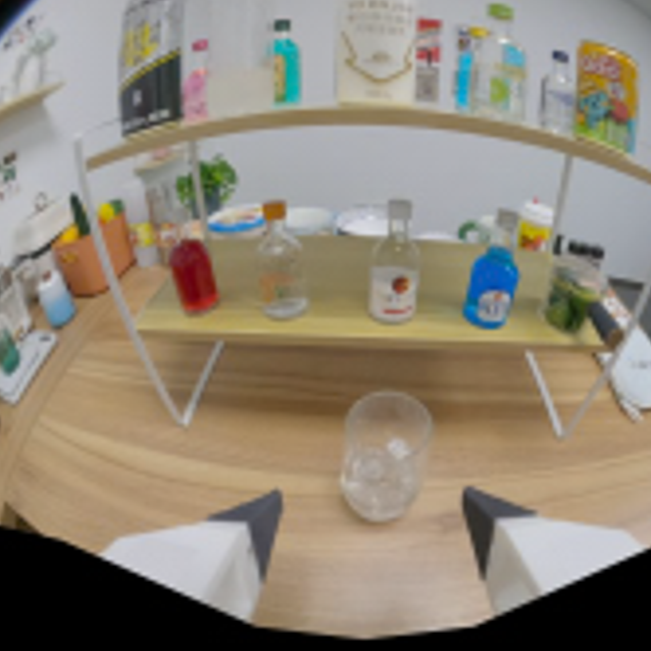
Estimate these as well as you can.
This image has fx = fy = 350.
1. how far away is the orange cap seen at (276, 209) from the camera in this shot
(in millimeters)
About 244 millimeters.
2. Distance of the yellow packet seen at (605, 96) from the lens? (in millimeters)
About 131 millimeters.
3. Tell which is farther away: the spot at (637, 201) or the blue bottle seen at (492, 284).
The spot at (637, 201).
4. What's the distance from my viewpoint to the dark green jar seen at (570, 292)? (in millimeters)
About 232 millimeters.
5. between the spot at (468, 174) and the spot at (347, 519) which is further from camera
The spot at (468, 174).
